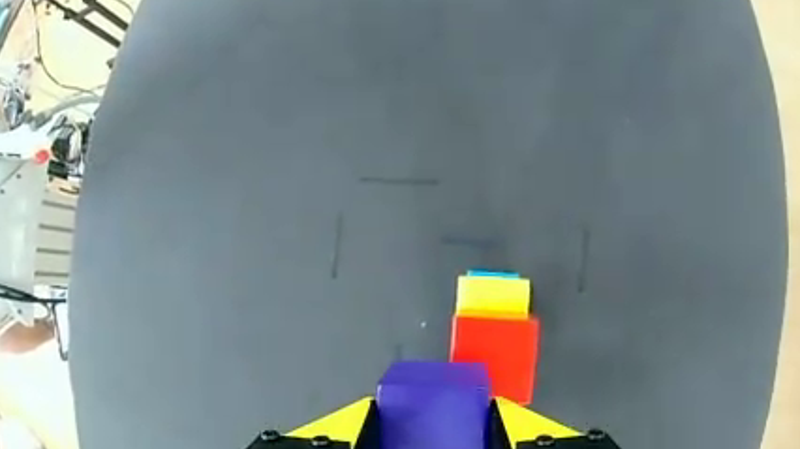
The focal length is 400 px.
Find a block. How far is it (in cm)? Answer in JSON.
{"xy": [500, 342], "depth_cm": 13.3}
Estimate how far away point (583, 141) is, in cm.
25.2
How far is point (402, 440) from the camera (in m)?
0.094
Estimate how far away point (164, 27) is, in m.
0.290
